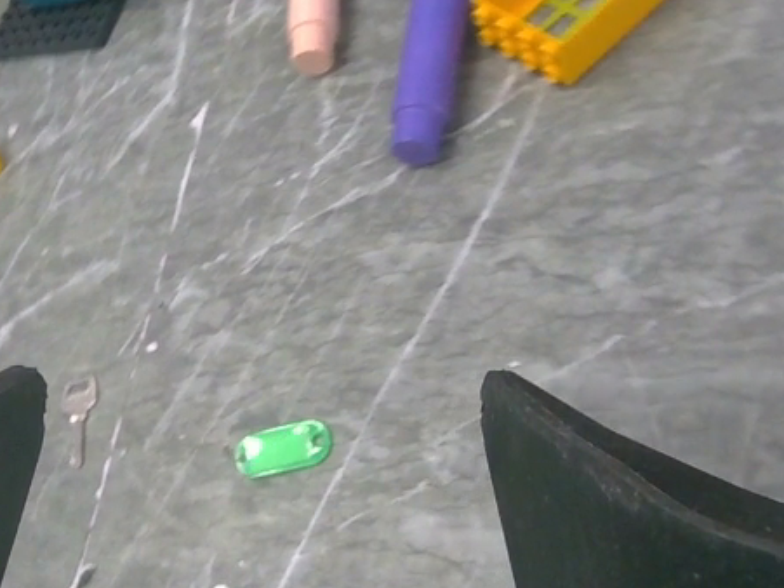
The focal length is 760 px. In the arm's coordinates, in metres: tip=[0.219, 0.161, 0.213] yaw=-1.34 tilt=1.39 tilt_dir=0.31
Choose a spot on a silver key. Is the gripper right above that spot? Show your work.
Silver key: at (80, 392)
Going straight down, the gripper lands at: (481, 555)
Gap right in the picture ≈ -0.221 m
Gap up in the picture ≈ 0.106 m
Picture right, in the arm's axes = (cos(yaw), sin(yaw)) = (cos(-1.34), sin(-1.34)) = (0.229, -0.973)
Picture up, in the arm's axes = (-sin(yaw), cos(yaw)) = (0.973, 0.229)
Move = gap right × picture right + gap up × picture up = -0.221 × (0.229, -0.973) + 0.106 × (0.973, 0.229) = (0.053, 0.239) m
New position = tip + move = (0.219, 0.161) + (0.053, 0.239) = (0.272, 0.400) m
Distance to move = √(0.053² + 0.239²) = 0.245 m
Lined up (within 0.02 m)? 0.245 ≥ 0.02, so no
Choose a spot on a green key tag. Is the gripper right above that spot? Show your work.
Green key tag: at (285, 447)
Going straight down, the gripper lands at: (481, 555)
Gap right in the picture ≈ -0.088 m
Gap up in the picture ≈ 0.056 m
Picture right, in the arm's axes = (cos(yaw), sin(yaw)) = (cos(-1.34), sin(-1.34)) = (0.229, -0.973)
Picture up, in the arm's axes = (-sin(yaw), cos(yaw)) = (0.973, 0.229)
Move = gap right × picture right + gap up × picture up = -0.088 × (0.229, -0.973) + 0.056 × (0.973, 0.229) = (0.034, 0.098) m
New position = tip + move = (0.219, 0.161) + (0.034, 0.098) = (0.253, 0.259) m
Distance to move = √(0.034² + 0.098²) = 0.104 m
Lined up (within 0.02 m)? 0.104 ≥ 0.02, so no
